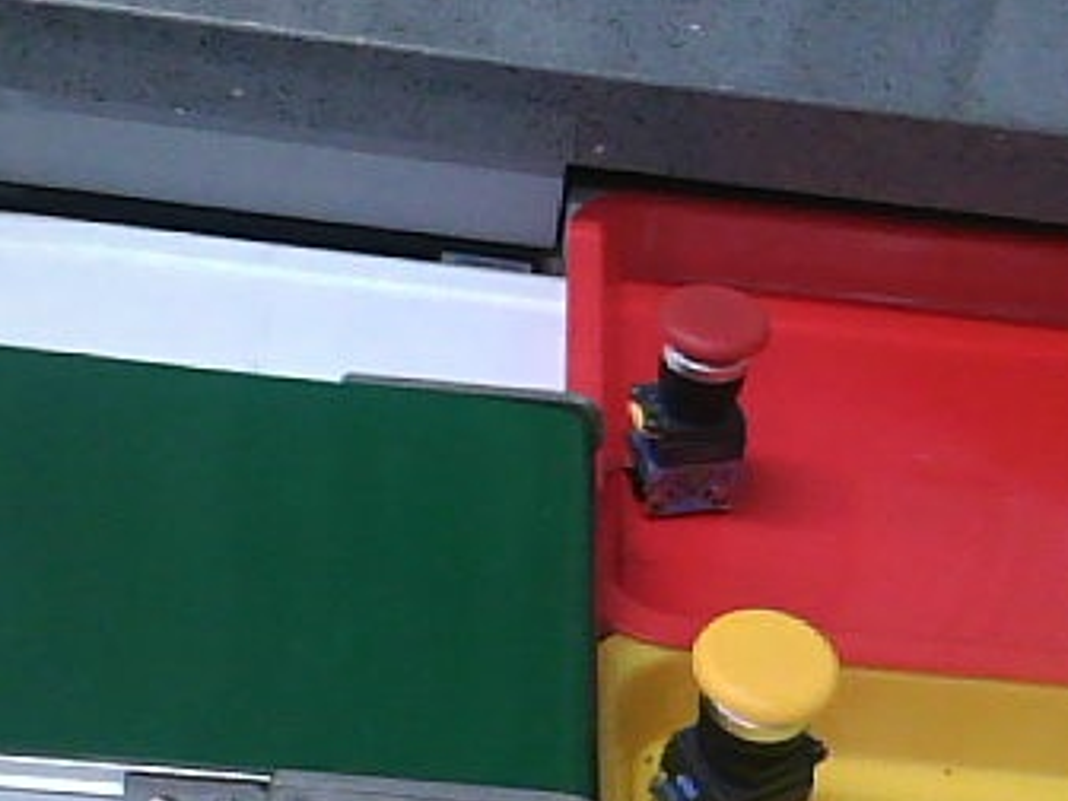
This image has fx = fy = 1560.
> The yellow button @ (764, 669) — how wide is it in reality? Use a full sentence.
A gripper closing on the yellow button @ (764, 669) needs an opening of about 3.6cm.
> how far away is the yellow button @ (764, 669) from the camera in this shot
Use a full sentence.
Seen from the camera, the yellow button @ (764, 669) lies at a depth of 39.3cm.
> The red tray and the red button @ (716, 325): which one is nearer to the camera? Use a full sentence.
Looking at the red tray and the red button @ (716, 325), the camera sits closer to the red button.
